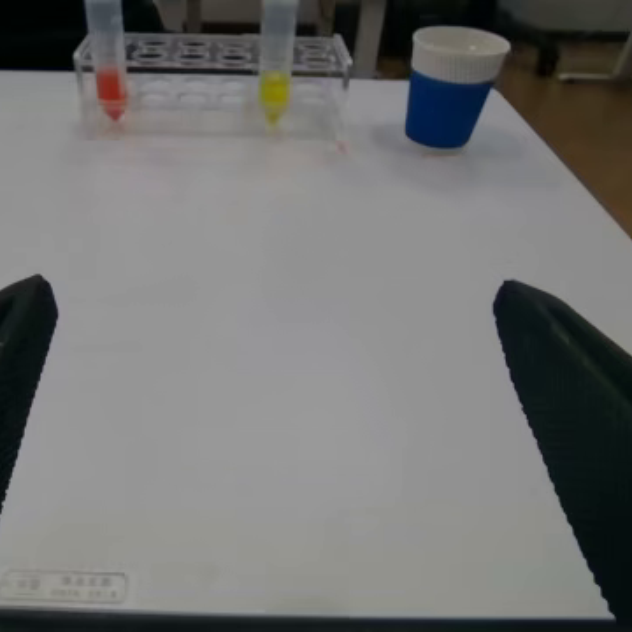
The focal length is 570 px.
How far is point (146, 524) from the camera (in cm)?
24.9
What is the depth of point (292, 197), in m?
0.46
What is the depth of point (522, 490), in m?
0.26
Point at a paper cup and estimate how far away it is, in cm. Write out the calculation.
Pixel: (438, 122)
Opposite edges: (411, 84), (489, 91)
Span in the image = √((489 - 411)² + (91 - 84)²) = 78 px
Real span ≈ 6.4 cm
Distance from the camera = focal length × real span / span in the image = 570 × 6.4 / 78 = 46.8 cm
